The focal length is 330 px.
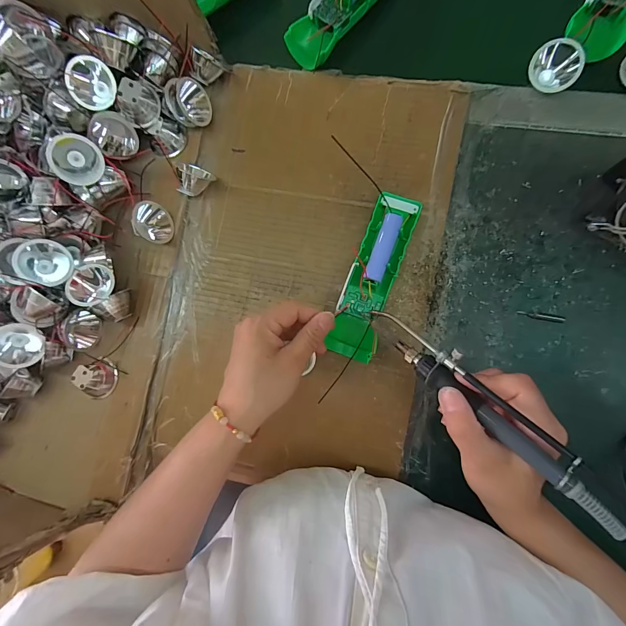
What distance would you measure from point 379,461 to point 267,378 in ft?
0.500

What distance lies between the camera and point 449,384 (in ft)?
0.794

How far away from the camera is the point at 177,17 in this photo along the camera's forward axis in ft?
0.994

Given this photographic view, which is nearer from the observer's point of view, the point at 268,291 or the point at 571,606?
the point at 571,606

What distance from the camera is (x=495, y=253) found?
0.317 m

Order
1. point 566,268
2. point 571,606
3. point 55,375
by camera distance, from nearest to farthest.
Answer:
point 571,606
point 566,268
point 55,375

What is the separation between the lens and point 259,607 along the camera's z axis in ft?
0.621

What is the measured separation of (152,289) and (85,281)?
0.193 ft

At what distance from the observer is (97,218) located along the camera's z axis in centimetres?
33.1

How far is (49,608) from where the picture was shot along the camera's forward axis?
204 millimetres

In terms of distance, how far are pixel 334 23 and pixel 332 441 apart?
1.364 feet

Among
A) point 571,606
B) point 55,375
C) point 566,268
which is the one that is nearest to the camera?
point 571,606

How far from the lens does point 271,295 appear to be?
34.3 centimetres

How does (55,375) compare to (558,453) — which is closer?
(558,453)

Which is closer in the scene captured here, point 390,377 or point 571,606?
point 571,606

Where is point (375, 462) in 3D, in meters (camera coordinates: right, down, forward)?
(0.060, 0.145, 0.320)

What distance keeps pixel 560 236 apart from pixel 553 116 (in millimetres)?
111

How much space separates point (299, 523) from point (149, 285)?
0.270 meters

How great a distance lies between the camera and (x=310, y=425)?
1.079ft

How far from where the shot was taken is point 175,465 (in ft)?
0.814

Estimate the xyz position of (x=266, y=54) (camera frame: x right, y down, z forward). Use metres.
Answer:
(-0.059, -0.325, 0.415)

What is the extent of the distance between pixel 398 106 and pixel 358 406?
30.0 centimetres

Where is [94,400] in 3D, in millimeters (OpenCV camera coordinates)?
(-224, 90, 339)
